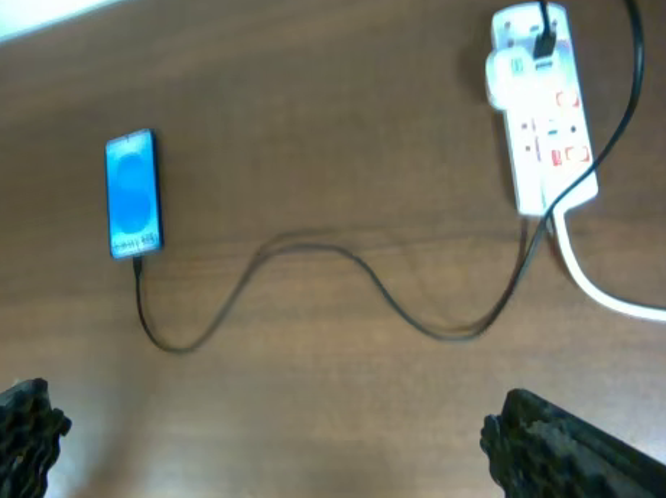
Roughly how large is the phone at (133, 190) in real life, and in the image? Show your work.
Physical size ≈ 16.2 cm
Edge pixels: (130, 135), (137, 256)
Size in pixels = √((137 − 130)² + (256 − 135)²) = 121 px
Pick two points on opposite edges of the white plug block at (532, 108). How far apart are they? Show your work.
Physical size ≈ 6.9 cm
Edge pixels: (505, 114), (581, 100)
Size in pixels = √((581 − 505)² + (114 − 100)²) = 77 px
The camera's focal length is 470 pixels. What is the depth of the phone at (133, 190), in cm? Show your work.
Depth = focal length × physical size / size in pixels = 470 × 16.2 / 121 = 62.9 cm
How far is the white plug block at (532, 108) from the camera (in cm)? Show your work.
Depth = focal length × physical size / size in pixels = 470 × 6.9 / 77 = 42.1 cm
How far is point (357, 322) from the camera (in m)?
0.486
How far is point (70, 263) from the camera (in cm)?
62.2
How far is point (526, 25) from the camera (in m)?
0.461
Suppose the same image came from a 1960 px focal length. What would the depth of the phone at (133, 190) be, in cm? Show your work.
Depth = focal length × physical size / size in pixels = 1960 × 16.2 / 121 = 262.4 cm
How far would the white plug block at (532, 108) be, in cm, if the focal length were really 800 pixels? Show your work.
Depth = focal length × physical size / size in pixels = 800 × 6.9 / 77 = 71.7 cm
